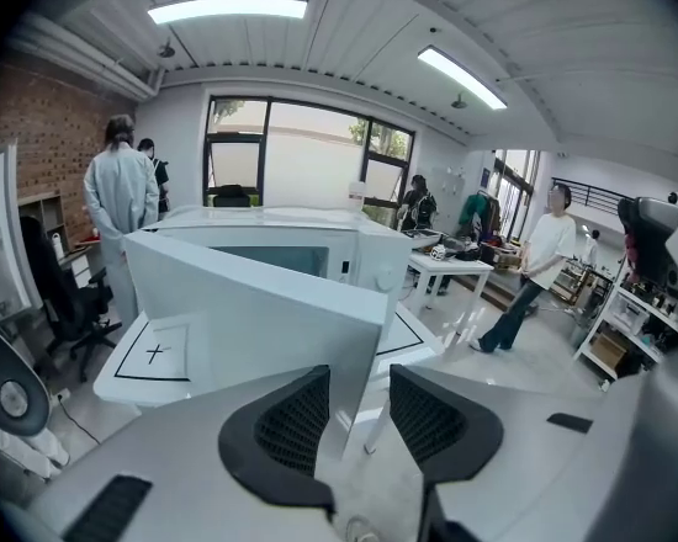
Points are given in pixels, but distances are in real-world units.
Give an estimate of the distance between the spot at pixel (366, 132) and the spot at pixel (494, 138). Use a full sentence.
The spot at pixel (366, 132) and the spot at pixel (494, 138) sit about 2.52m from each other.
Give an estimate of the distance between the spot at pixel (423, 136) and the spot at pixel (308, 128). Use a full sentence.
The spot at pixel (423, 136) and the spot at pixel (308, 128) sit about 2.10m from each other.
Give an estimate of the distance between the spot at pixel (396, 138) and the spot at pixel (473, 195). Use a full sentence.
The spot at pixel (396, 138) and the spot at pixel (473, 195) sit about 2.29m from each other.
